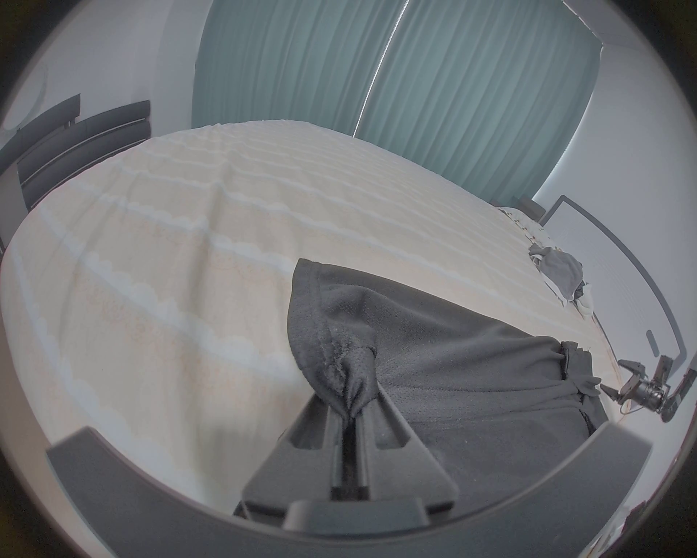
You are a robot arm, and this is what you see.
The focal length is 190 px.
Distance of pixel (344, 115) from the lens in inches? No need to be exact.
46
Work out whether pixel (443, 304) or pixel (337, 295) is the more distant one.
pixel (443, 304)
Say how much deeper pixel (399, 144) sits than pixel (194, 333). I need it in inches. No need to be exact.
46
What's the camera's distance to pixel (367, 127) in inches? No need to be exact.
47
does pixel (409, 132) sit further than 30 inches away from the lens
yes
